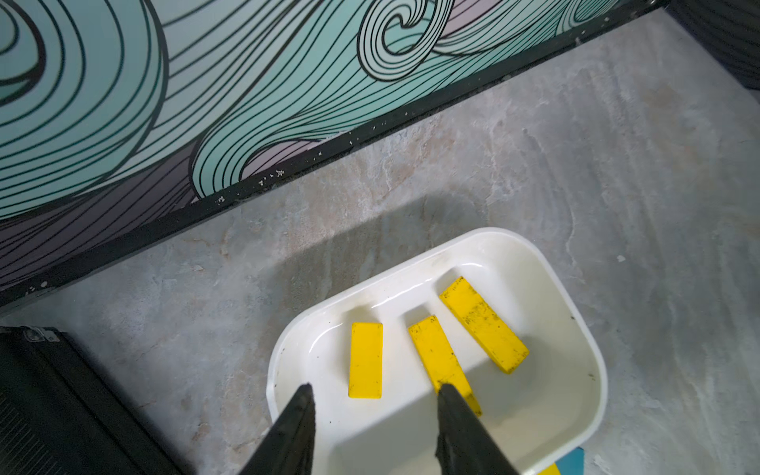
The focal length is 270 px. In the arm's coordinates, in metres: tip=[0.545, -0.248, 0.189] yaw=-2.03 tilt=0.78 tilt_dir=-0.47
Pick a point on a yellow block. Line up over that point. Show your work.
Yellow block: at (479, 319)
Spot straight below the gripper: (373, 357)
Gap right in the image ~ 0.103 m
Gap up in the image ~ 0.032 m
Image right, in the arm's axes = (cos(yaw), sin(yaw)) = (cos(-2.03), sin(-2.03)) = (-0.443, -0.896)
Image up, in the arm's axes = (-sin(yaw), cos(yaw)) = (0.896, -0.443)
Move = gap right * image right + gap up * image up = 0.103 * (-0.443, -0.896) + 0.032 * (0.896, -0.443) = (-0.017, -0.106) m
Goal = tip + move = (0.545, -0.248) + (-0.017, -0.106) = (0.528, -0.354) m
Length of the move = sqrt((-0.017)**2 + (-0.106)**2) = 0.107 m
Already lined up (within 0.02 m)? 0.107 >= 0.02, so no
